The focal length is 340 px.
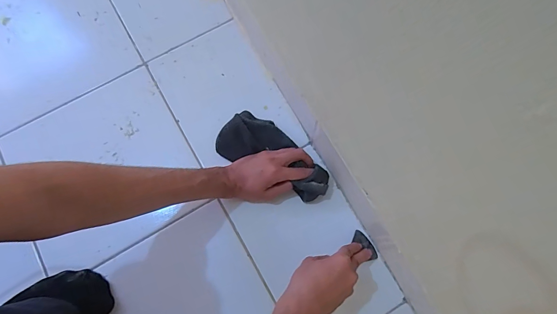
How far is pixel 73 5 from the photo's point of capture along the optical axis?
688mm

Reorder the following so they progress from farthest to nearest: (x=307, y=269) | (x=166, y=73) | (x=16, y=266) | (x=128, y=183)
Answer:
1. (x=166, y=73)
2. (x=16, y=266)
3. (x=307, y=269)
4. (x=128, y=183)

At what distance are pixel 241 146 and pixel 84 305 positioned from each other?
34.9 cm

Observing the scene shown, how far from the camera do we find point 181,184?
1.514 ft

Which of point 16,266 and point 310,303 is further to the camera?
point 16,266

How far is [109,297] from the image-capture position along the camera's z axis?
534mm

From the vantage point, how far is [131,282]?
0.544 metres

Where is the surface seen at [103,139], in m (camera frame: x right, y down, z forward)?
(-0.318, -0.032, 0.610)

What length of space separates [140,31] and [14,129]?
29.4 cm

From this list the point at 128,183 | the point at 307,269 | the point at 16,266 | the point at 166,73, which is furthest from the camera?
the point at 166,73

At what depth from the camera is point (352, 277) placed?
0.439m

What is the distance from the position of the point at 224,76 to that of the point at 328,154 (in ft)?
0.811

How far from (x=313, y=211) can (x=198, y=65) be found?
13.92 inches

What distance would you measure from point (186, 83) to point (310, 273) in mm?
415

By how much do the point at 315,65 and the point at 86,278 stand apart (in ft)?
1.712

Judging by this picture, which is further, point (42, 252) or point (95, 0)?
point (95, 0)

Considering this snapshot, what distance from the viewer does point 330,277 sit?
0.423 meters

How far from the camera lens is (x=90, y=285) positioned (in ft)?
1.745

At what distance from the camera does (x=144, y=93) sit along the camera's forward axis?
2.083 feet

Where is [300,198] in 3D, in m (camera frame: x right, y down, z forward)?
(0.037, 0.071, 0.575)

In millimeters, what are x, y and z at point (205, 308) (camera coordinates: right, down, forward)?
(-115, 235, 524)

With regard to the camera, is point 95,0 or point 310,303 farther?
point 95,0

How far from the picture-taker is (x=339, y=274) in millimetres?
428
